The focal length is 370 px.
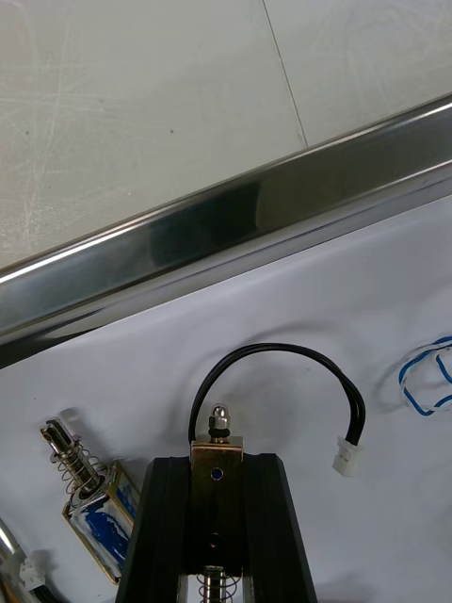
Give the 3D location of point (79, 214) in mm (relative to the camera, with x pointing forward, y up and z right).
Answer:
(100, 21, -37)

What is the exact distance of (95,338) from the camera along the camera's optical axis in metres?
0.104

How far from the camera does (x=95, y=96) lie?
94mm

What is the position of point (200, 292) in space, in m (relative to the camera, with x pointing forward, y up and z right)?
(0.103, 0.000, -0.005)

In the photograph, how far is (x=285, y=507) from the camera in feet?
0.268

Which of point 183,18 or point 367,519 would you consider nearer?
point 183,18

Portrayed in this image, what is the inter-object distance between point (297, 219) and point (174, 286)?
41 millimetres

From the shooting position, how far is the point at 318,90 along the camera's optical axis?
3.76 inches

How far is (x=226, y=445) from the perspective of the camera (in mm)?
95

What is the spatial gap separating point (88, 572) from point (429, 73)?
18.3 centimetres

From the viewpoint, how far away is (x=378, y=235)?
102mm

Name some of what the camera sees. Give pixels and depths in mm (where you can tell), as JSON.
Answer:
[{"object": "looped black cable", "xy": [282, 348]}, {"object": "metal tray", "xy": [217, 222], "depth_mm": 71}]

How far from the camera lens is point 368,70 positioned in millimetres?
95

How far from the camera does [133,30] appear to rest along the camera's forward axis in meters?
0.091

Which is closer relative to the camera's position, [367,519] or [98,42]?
[98,42]

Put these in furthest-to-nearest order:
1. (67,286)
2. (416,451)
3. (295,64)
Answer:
(416,451)
(295,64)
(67,286)

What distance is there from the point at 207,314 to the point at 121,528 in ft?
0.215

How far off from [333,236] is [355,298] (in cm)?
1.9
